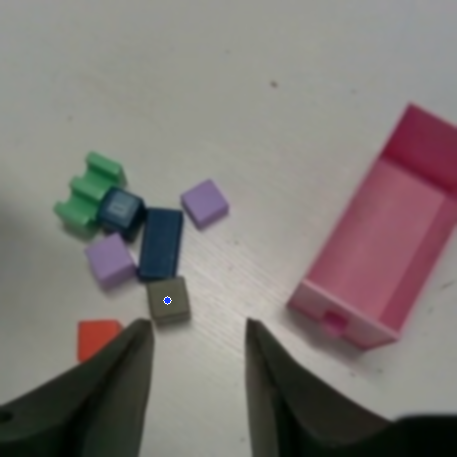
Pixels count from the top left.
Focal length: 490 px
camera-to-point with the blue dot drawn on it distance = 36.2 centimeters
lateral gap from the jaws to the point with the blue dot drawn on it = 3.3 centimeters to the left
